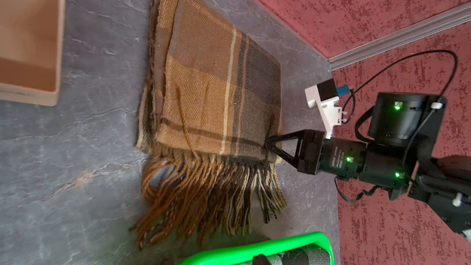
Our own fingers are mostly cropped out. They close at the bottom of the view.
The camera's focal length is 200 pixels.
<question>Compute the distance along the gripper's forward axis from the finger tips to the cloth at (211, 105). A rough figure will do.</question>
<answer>24cm</answer>
